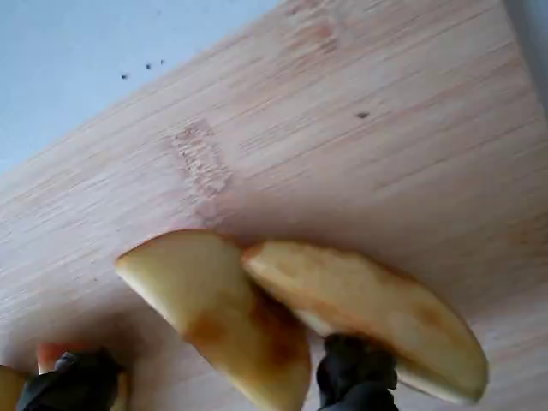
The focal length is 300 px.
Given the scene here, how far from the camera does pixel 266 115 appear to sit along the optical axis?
4.56 inches

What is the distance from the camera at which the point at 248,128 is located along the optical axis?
118 mm

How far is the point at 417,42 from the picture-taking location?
0.104 m

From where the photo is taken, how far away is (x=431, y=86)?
10.6cm

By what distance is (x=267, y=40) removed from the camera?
0.364ft

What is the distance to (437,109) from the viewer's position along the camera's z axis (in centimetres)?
10.8

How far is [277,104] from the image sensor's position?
0.114 metres

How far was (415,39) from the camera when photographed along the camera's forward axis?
4.09 inches
